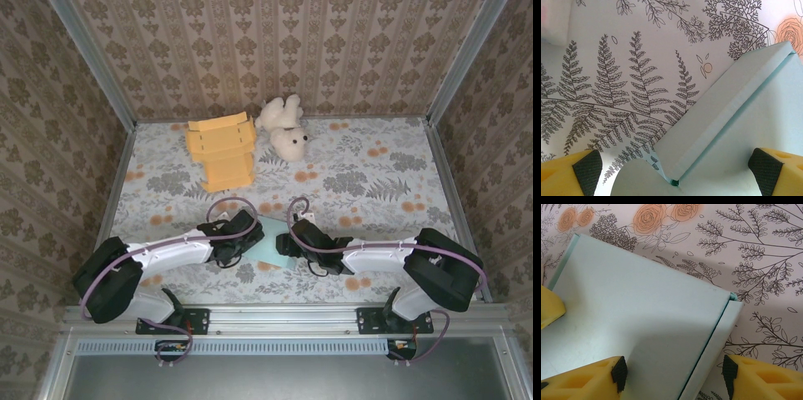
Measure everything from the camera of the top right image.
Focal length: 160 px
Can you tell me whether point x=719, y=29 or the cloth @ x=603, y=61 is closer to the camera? cloth @ x=603, y=61
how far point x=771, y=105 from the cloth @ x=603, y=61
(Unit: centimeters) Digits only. 10.5
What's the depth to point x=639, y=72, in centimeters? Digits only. 10.5
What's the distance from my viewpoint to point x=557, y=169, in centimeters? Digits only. 6.9
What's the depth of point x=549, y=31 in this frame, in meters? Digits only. 0.067
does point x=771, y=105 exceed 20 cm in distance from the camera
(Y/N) N
